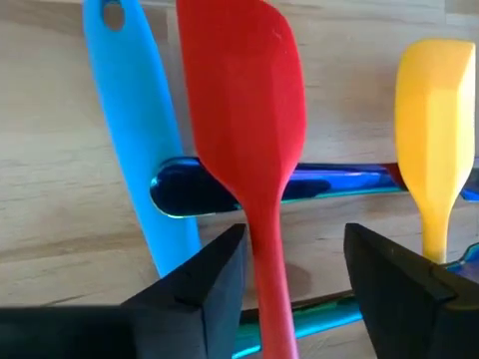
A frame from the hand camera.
If the red handle were moved halfway toward the yellow spatula seen at (435, 78), would it then be right of the yellow spatula seen at (435, 78) in the camera's view? no
Which direction would be a mistaken instruction for sliding from the light blue spatula seen at (129, 74) over to the red handle in this image, right or left? left
Once the image is turned upside down by a half-turn rotation, is the light blue spatula seen at (129, 74) on the right or left of the red spatula seen at (241, 66)? right
Which of the light blue spatula seen at (129, 74) or the red handle sits with a smaller gap to the image's lower border? the red handle
Suppose a hand presses on the camera-view left side of the yellow spatula seen at (435, 78) and shoves it sideways; will the yellow spatula seen at (435, 78) go toward the gripper or away from the gripper? away from the gripper
